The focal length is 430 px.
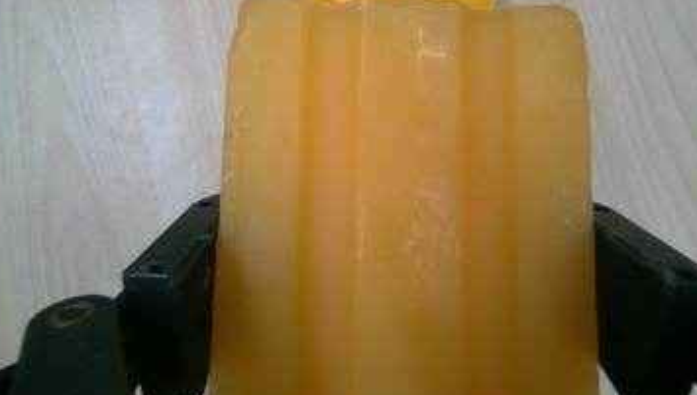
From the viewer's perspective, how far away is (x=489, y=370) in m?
0.074

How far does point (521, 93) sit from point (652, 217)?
0.171 metres

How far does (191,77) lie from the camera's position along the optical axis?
194 mm

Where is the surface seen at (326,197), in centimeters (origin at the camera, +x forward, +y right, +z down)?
(7.6, -0.4, 0.0)

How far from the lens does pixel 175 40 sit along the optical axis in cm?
19.4

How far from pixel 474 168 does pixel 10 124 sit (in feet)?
0.677

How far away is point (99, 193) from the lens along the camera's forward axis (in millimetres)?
188

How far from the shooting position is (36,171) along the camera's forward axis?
7.36 inches

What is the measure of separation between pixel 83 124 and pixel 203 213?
14.2 centimetres

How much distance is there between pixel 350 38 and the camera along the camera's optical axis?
7.7 cm

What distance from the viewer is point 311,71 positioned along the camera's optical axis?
0.256ft

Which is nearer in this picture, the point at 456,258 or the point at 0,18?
the point at 456,258

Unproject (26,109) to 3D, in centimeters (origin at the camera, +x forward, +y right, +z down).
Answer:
(18.8, -14.3, -3.9)

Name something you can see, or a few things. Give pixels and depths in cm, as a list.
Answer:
- ribbed orange block [403, 215]: 7.4 cm

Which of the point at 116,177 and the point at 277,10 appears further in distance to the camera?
the point at 116,177

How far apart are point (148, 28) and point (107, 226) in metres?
0.092

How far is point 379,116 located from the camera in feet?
0.246

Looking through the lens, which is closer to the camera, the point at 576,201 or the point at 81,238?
the point at 576,201
